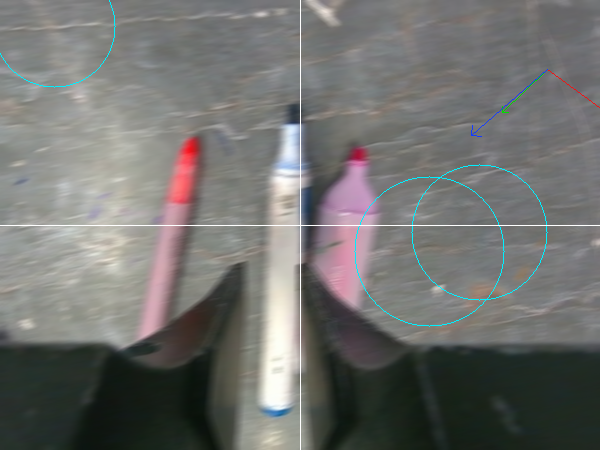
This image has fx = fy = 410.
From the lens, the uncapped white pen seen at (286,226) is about 16.0 centimeters away.
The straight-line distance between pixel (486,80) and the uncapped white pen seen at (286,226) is 9.8 centimeters.
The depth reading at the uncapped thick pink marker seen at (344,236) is 16.2 centimeters.
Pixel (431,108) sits 16.5 centimeters from the camera.
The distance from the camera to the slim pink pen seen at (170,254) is 17.3 centimeters.
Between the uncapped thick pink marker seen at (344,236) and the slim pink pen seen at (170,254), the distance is 7.5 centimeters.
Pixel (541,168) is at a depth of 17.6 centimeters.
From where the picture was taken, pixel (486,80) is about 16.4 centimeters away.
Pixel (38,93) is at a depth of 15.2 centimeters.
